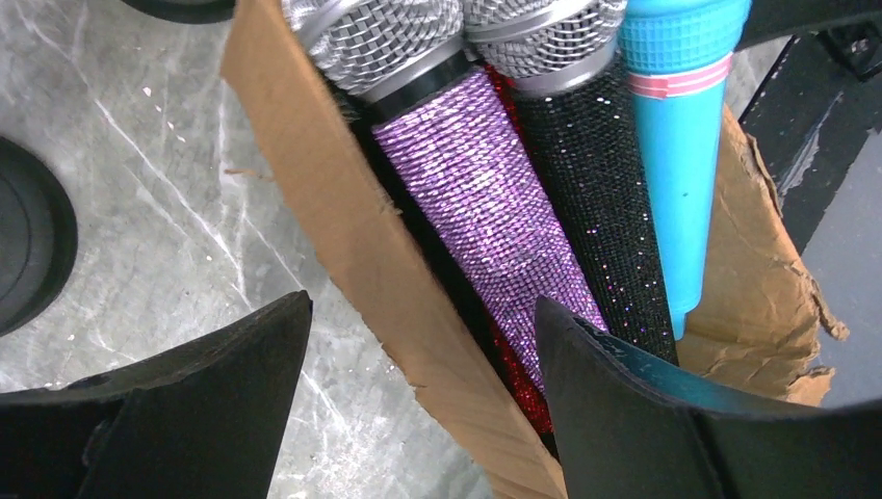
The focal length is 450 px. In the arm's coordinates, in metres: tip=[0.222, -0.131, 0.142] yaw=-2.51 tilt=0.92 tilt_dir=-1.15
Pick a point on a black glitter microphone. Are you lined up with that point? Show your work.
Black glitter microphone: pixel (546, 41)
Going straight down, the gripper lands at: (421, 304)
Gap right in the picture ≈ 0.029 m
Gap up in the picture ≈ 0.078 m
Picture right, in the arm's axes = (cos(yaw), sin(yaw)) = (cos(-2.51), sin(-2.51)) = (-0.807, -0.590)
Picture up, in the arm's axes = (-sin(yaw), cos(yaw)) = (0.590, -0.807)
Move = gap right × picture right + gap up × picture up = 0.029 × (-0.807, -0.590) + 0.078 × (0.590, -0.807) = (0.023, -0.080) m
Target = tip + move = (0.222, -0.131) + (0.023, -0.080) = (0.245, -0.211) m
Length of the move = √(0.023² + (-0.080)²) = 0.083 m
Lined up (within 0.02 m)? 0.083 ≥ 0.02, so no
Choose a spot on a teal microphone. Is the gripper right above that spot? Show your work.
Teal microphone: pixel (681, 33)
Going straight down, the gripper lands at: (421, 304)
Gap right in the picture ≈ 0.079 m
Gap up in the picture ≈ 0.089 m
Picture right, in the arm's axes = (cos(yaw), sin(yaw)) = (cos(-2.51), sin(-2.51)) = (-0.807, -0.590)
Picture up, in the arm's axes = (-sin(yaw), cos(yaw)) = (0.590, -0.807)
Move = gap right × picture right + gap up × picture up = 0.079 × (-0.807, -0.590) + 0.089 × (0.590, -0.807) = (-0.011, -0.118) m
Target = tip + move = (0.222, -0.131) + (-0.011, -0.118) = (0.211, -0.249) m
Length of the move = √((-0.011)² + (-0.118)²) = 0.119 m
Lined up (within 0.02 m)? 0.119 ≥ 0.02, so no
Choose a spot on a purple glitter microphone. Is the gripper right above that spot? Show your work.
Purple glitter microphone: pixel (384, 46)
Going straight down, the gripper lands at: (421, 304)
Gap right in the picture ≈ -0.016 m
Gap up in the picture ≈ 0.074 m
Picture right, in the arm's axes = (cos(yaw), sin(yaw)) = (cos(-2.51), sin(-2.51)) = (-0.807, -0.590)
Picture up, in the arm's axes = (-sin(yaw), cos(yaw)) = (0.590, -0.807)
Move = gap right × picture right + gap up × picture up = -0.016 × (-0.807, -0.590) + 0.074 × (0.590, -0.807) = (0.057, -0.050) m
Target = tip + move = (0.222, -0.131) + (0.057, -0.050) = (0.279, -0.181) m
Length of the move = √(0.057² + (-0.050)²) = 0.076 m
Lined up (within 0.02 m)? 0.076 ≥ 0.02, so no
